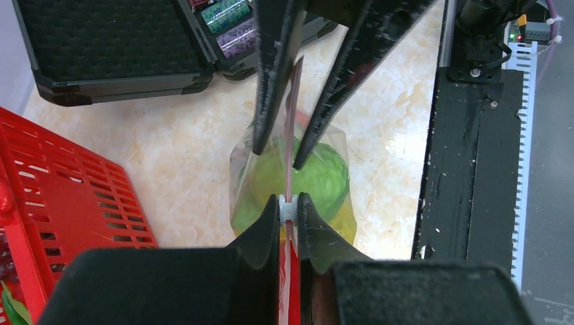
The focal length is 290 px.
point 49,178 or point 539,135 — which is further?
point 539,135

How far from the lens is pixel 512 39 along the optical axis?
0.431m

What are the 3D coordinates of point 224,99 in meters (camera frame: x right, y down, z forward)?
(-0.111, -0.104, 0.483)

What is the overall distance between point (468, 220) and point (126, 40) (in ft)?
1.759

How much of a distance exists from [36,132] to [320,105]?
1.169 feet

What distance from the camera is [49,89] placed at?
0.318m

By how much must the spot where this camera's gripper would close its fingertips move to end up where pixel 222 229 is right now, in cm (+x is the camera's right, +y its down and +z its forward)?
(-10.4, 8.1, 28.9)

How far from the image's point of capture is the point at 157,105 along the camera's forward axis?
500mm

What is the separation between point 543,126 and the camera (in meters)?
0.400

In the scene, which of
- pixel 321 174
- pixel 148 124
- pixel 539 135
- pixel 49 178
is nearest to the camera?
pixel 321 174

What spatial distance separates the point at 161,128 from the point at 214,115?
9.5 cm

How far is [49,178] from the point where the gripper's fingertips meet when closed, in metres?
0.292

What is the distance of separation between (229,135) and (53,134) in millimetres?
223

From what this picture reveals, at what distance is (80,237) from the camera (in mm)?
295

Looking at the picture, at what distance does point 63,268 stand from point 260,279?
30.5 centimetres

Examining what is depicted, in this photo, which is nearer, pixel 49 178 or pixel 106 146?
pixel 49 178

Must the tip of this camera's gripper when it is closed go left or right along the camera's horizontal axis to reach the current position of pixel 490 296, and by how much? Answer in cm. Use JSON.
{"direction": "right", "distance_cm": 2.1}

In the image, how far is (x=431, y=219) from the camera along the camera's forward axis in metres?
0.398

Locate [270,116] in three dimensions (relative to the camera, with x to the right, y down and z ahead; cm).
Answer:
(-1.0, -2.1, 13.1)

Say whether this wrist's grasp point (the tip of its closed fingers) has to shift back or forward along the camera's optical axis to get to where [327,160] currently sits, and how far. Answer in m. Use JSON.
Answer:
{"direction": "forward", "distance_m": 0.039}

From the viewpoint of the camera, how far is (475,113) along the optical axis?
416 millimetres

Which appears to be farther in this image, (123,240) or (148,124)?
(148,124)

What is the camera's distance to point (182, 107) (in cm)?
49.2

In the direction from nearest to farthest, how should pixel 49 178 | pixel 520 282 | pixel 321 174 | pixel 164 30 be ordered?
1. pixel 321 174
2. pixel 49 178
3. pixel 520 282
4. pixel 164 30

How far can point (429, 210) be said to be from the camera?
40.1 centimetres

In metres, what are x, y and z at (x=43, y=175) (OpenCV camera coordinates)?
(-0.253, 0.013, 0.294)

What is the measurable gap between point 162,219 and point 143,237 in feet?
0.160
